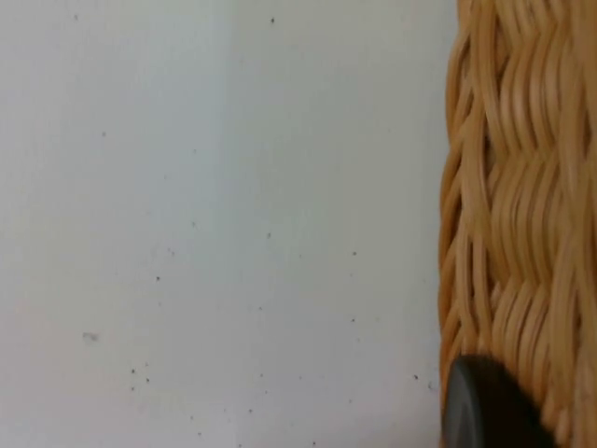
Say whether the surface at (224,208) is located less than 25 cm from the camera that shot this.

yes

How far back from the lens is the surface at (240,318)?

13.4 cm

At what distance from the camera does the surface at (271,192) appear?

13.4 cm

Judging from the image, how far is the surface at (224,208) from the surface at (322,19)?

5.0 cm

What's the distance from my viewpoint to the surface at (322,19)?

13.5 cm

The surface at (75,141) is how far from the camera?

11.8 cm

